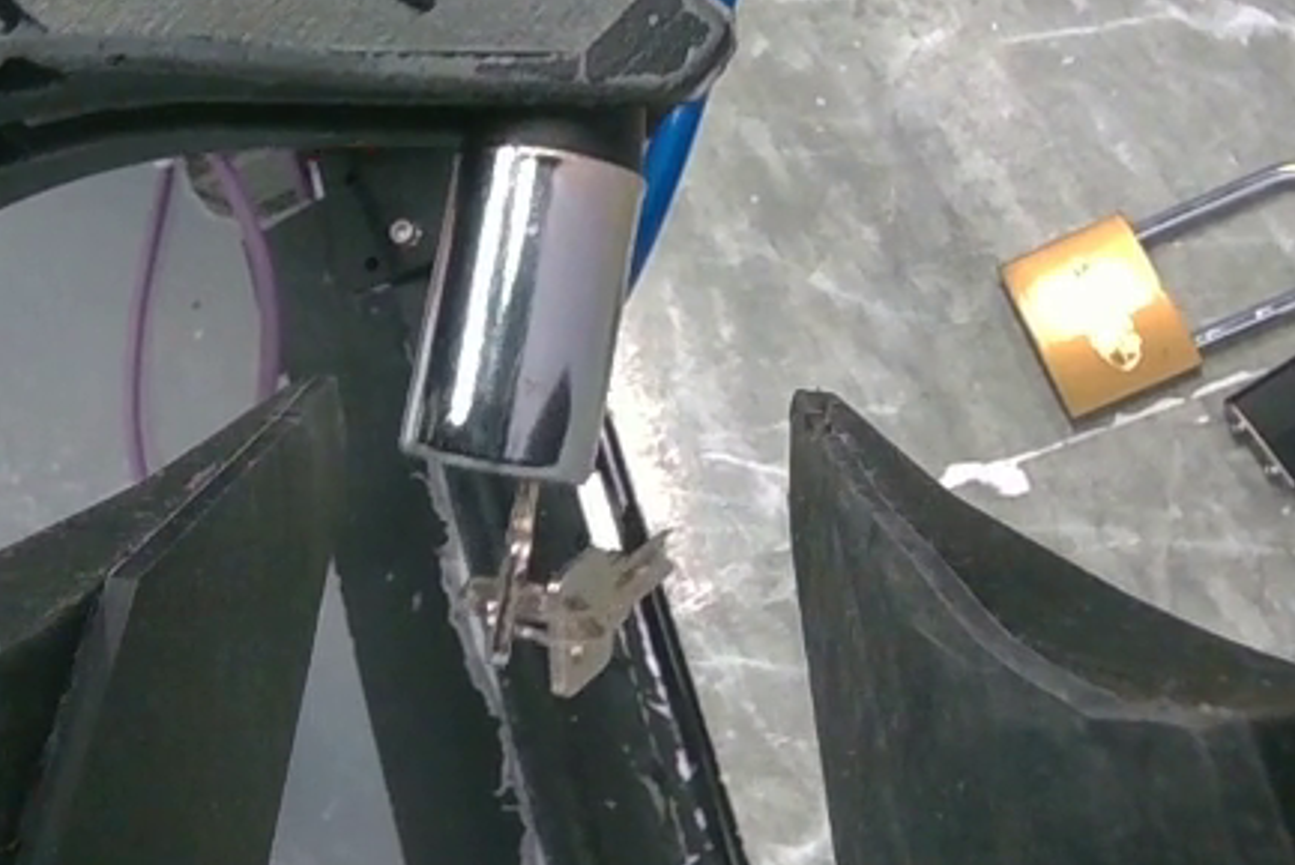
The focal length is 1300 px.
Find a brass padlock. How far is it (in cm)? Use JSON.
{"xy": [1099, 315], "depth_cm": 42.7}
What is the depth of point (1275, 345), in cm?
42.0
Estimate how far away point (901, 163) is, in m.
0.478
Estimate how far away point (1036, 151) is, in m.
0.461
